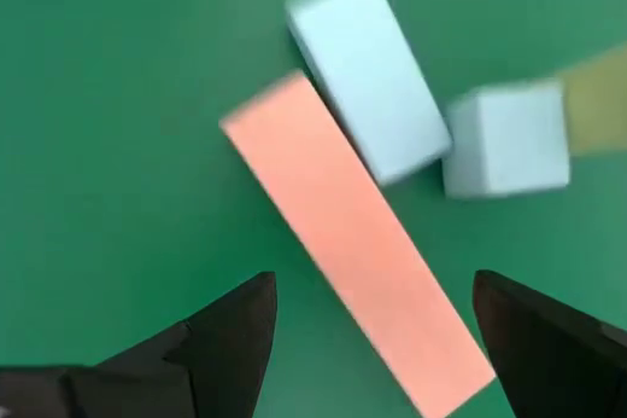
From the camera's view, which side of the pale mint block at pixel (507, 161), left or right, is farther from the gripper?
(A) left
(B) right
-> B
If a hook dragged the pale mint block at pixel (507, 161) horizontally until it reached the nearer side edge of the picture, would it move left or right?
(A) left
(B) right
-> B
